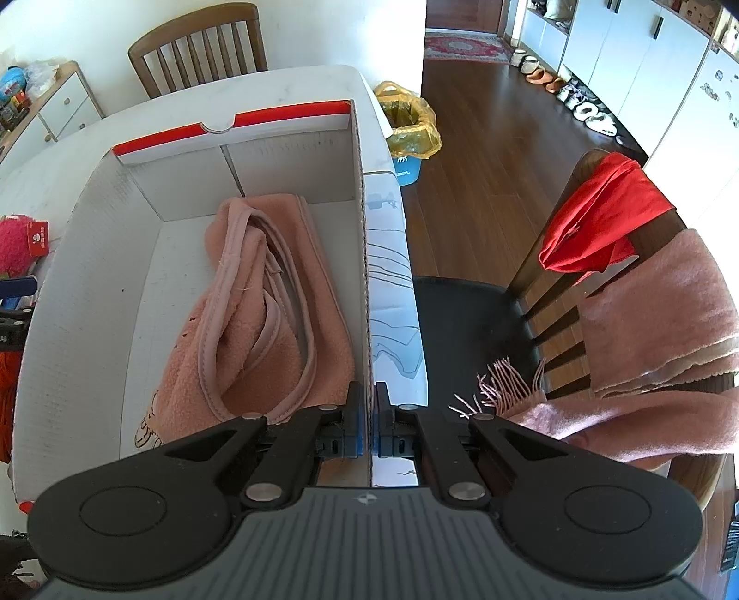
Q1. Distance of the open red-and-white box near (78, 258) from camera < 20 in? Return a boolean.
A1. True

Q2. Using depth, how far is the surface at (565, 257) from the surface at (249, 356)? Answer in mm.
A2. About 399 mm apart.

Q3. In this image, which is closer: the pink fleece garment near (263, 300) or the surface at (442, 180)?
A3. The pink fleece garment near (263, 300), by the look of it.

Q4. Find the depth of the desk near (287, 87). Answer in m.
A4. 0.396 m.

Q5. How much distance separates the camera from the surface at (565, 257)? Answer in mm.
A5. 397 mm, roughly.

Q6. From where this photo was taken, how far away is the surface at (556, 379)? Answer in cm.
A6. Depth: 56.2 cm.

